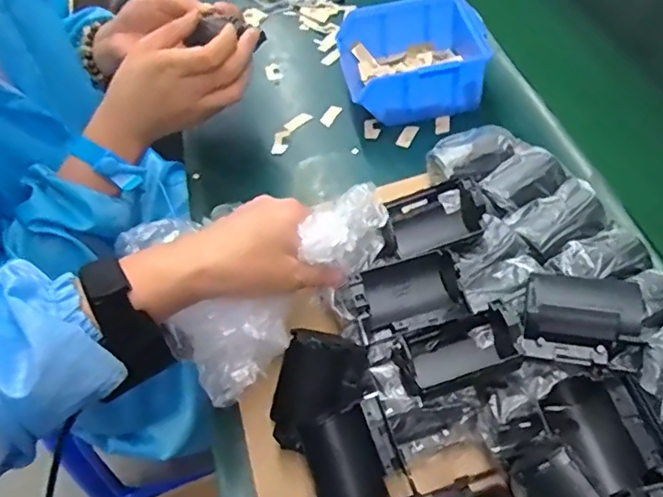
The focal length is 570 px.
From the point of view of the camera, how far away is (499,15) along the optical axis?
1.107 metres

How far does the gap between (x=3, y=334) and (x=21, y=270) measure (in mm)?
40

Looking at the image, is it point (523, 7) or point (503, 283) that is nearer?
point (503, 283)

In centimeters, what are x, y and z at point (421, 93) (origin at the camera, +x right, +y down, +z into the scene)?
(8.7, -14.9, 54.5)

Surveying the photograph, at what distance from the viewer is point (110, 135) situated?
1.720 ft

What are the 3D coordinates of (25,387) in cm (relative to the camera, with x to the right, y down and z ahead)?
(-15.1, 6.9, 27.9)

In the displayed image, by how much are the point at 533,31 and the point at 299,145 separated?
79.9 centimetres

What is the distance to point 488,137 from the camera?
46.5 cm

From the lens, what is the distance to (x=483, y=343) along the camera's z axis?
36.1 cm

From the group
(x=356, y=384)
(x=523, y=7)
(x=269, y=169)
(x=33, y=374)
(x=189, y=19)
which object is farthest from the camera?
(x=523, y=7)

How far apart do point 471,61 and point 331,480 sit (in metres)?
0.385

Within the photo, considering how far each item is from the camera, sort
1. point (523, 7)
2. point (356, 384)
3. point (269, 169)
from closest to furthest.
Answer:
1. point (356, 384)
2. point (269, 169)
3. point (523, 7)

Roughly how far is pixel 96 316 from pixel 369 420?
0.548ft

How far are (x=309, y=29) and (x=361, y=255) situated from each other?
417 millimetres

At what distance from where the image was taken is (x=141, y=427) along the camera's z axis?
750 mm

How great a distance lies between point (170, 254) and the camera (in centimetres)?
33.9

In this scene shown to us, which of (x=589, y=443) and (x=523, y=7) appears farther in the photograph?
(x=523, y=7)

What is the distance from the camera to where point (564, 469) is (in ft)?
0.851

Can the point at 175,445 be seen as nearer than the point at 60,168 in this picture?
No

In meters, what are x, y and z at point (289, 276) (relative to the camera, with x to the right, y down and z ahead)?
(-0.027, 0.018, 0.365)

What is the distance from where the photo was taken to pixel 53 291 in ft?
1.015

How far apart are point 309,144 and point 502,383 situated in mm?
325

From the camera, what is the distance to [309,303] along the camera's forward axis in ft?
1.415
